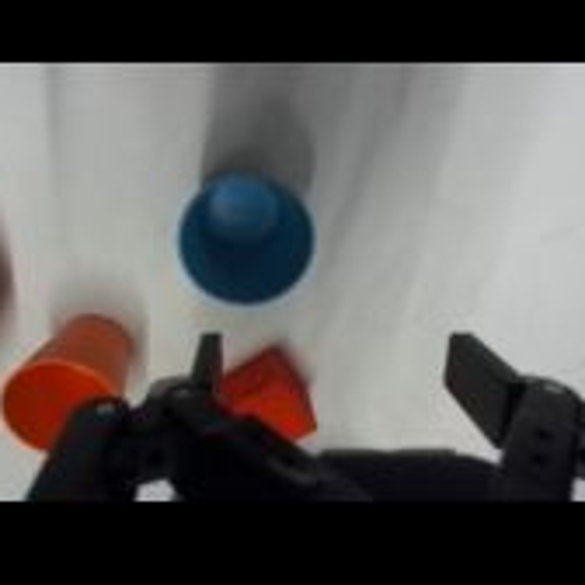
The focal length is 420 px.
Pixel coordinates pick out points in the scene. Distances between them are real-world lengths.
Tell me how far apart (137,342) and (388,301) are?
212 millimetres

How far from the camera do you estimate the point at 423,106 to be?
300mm

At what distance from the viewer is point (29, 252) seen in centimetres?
30.3

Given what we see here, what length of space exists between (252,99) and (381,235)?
0.139 metres

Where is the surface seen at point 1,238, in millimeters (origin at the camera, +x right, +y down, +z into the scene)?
(-215, -40, 296)

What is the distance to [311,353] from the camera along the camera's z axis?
368 mm

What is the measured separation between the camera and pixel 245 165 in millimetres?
300

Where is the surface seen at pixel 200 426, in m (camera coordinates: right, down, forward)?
(-0.021, 0.030, 0.093)

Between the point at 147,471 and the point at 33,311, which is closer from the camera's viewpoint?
the point at 147,471

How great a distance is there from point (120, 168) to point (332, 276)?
0.588ft

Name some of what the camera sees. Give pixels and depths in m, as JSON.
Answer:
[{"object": "cup", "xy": [245, 242], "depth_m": 0.319}, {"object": "small red block", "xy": [269, 395], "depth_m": 0.318}]

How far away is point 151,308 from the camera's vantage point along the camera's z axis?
0.333 meters

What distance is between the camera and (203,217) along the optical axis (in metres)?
0.303

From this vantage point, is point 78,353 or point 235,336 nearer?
point 78,353

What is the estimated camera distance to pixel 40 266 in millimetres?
308

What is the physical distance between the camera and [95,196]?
0.294 metres

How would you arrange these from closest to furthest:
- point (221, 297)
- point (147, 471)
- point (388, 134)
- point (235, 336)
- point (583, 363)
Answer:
point (147, 471)
point (221, 297)
point (388, 134)
point (235, 336)
point (583, 363)

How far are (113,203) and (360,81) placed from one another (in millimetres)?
193
